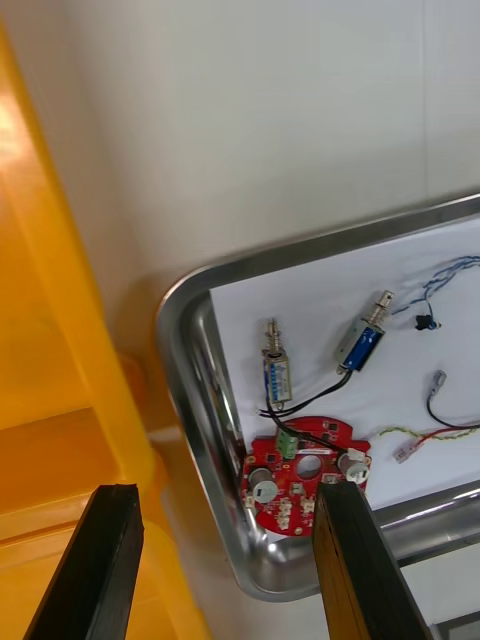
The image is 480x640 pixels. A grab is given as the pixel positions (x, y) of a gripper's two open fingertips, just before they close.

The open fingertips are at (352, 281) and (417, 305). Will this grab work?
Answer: No

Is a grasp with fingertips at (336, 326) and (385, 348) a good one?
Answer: Yes

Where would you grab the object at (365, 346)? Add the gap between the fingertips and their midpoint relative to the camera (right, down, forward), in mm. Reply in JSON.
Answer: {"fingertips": [[341, 320], [385, 344]], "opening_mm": 36, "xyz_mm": [83, 14, 245]}

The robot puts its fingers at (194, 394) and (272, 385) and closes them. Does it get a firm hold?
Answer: No

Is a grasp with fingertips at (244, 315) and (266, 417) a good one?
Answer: No

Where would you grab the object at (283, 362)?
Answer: [[245, 370], [301, 362]]

